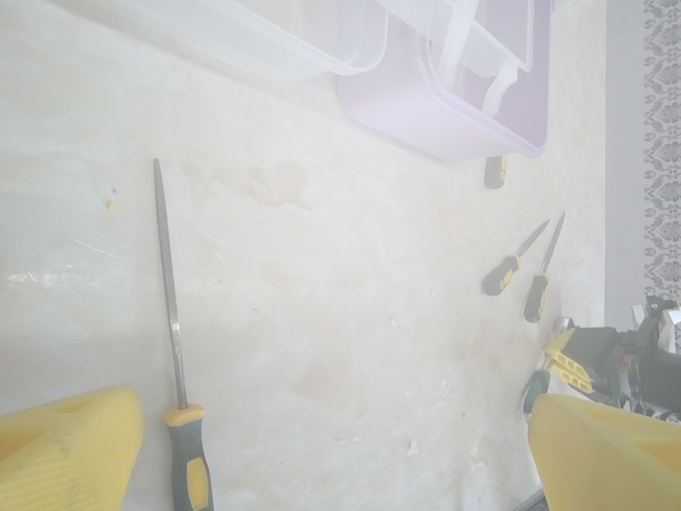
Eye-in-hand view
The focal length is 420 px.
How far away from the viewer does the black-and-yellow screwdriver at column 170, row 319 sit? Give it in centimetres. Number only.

18.9

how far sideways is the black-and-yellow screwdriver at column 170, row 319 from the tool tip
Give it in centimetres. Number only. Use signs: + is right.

-7.5

